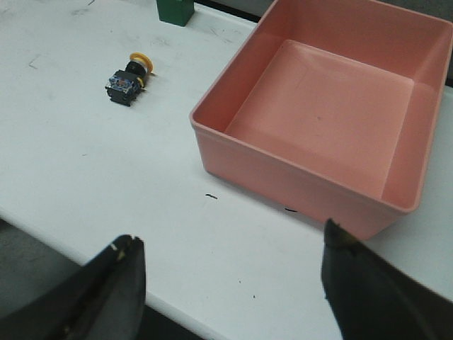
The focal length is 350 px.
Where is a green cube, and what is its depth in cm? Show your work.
Location: (177, 12)
Endpoints: (158, 13), (192, 13)
Size in the image = 192 - 158 = 34 px
Physical size ≈ 5.9 cm
Depth = focal length * physical size / size in the image = 350 * 5.9 / 34 = 60.7 cm
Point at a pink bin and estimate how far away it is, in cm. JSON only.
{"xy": [316, 120], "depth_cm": 49.8}
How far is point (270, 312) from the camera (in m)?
0.36
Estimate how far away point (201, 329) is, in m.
0.35
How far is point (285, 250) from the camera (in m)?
0.40
